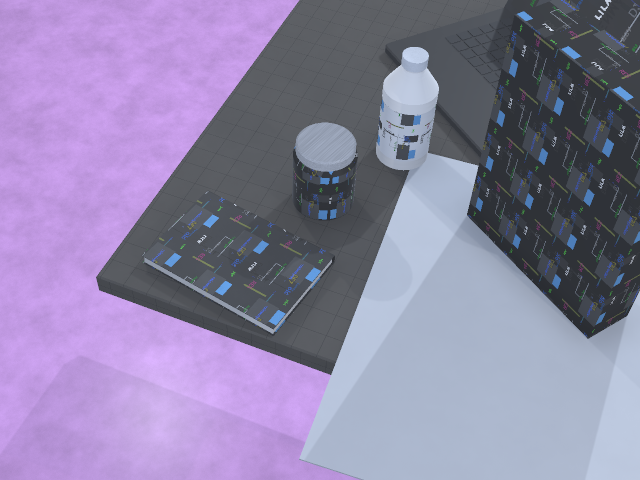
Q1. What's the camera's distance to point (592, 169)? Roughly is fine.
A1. 84 cm.

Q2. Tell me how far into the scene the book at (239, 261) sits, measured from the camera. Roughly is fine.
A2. 99 cm.

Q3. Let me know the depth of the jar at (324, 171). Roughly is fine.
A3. 99 cm.

